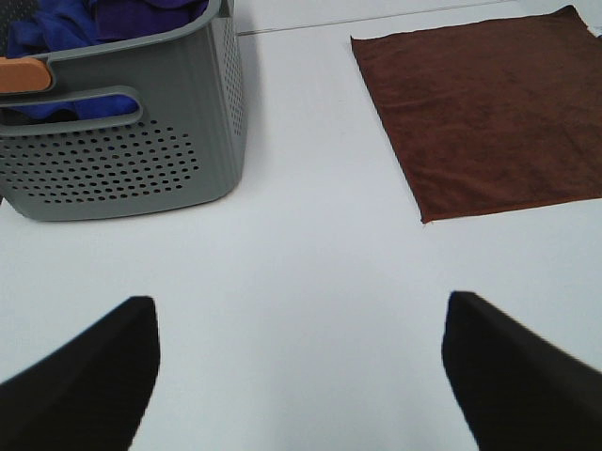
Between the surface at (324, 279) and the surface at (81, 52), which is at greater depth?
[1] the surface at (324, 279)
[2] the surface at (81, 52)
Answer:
[1] the surface at (324, 279)
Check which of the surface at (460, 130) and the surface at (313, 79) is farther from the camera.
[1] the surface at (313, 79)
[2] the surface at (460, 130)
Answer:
[1] the surface at (313, 79)
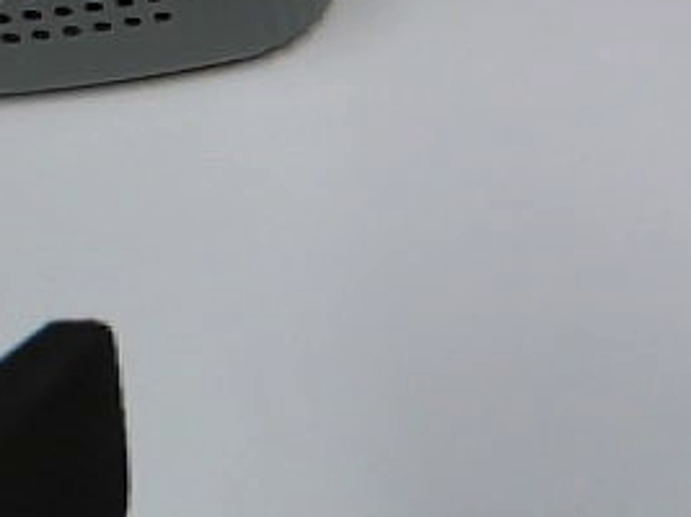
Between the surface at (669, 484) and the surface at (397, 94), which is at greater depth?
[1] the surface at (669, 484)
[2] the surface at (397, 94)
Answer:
[2] the surface at (397, 94)
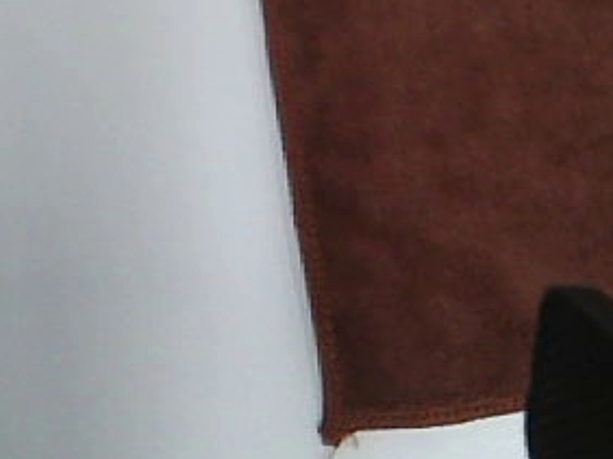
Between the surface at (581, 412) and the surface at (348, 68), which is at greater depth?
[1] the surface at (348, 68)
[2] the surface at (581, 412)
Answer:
[1] the surface at (348, 68)
